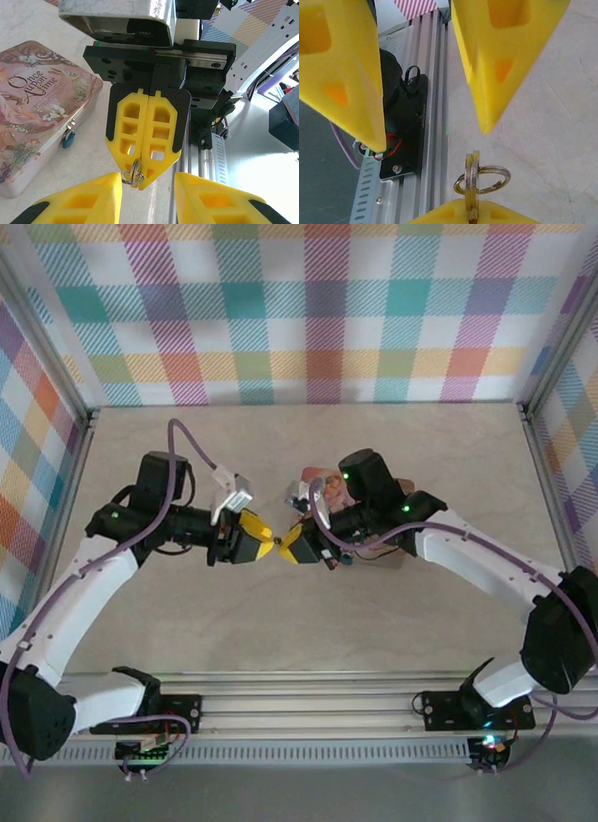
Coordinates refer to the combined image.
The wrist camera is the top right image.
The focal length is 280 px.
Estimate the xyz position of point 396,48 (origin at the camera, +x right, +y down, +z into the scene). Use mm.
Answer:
(-115, -144, 647)

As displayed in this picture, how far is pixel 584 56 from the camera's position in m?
0.390

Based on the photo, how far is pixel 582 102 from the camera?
1.157 ft

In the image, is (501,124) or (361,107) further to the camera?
(501,124)

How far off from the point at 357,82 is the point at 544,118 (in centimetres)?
33.4

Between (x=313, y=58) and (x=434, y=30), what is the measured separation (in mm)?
573

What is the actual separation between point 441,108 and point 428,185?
132 mm

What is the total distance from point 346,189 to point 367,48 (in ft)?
1.424

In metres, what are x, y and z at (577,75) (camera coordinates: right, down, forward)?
(0.178, -0.051, 0.379)

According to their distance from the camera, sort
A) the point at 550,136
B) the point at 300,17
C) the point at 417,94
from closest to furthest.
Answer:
the point at 300,17
the point at 550,136
the point at 417,94

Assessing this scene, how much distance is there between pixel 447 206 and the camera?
8.3 cm

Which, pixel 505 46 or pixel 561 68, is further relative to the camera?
pixel 561 68

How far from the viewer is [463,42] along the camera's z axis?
0.320 feet

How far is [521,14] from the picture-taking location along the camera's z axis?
7.4 cm

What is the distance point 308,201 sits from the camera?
496 mm

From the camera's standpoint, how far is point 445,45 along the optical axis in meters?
0.569

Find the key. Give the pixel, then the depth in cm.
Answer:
(472, 181), 7.6 cm

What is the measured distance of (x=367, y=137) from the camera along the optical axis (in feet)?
0.229
